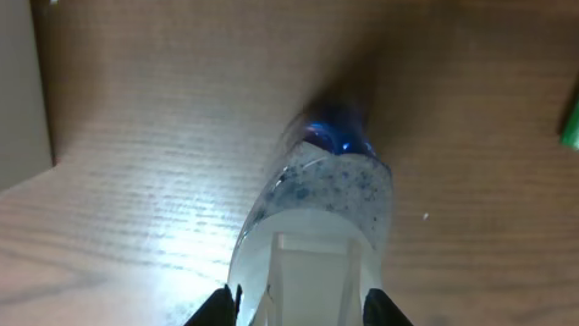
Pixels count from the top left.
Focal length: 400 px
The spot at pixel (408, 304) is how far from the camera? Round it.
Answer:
10 inches
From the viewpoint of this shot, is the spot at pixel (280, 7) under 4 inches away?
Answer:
no
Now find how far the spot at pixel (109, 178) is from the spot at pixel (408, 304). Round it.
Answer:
8 inches
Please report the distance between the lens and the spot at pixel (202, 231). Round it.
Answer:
9 inches
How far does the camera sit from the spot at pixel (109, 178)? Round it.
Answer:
9 inches
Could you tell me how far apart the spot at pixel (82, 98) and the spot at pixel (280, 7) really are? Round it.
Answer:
5 inches
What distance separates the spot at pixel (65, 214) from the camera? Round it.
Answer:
10 inches
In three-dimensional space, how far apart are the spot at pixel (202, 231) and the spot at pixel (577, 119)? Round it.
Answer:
8 inches
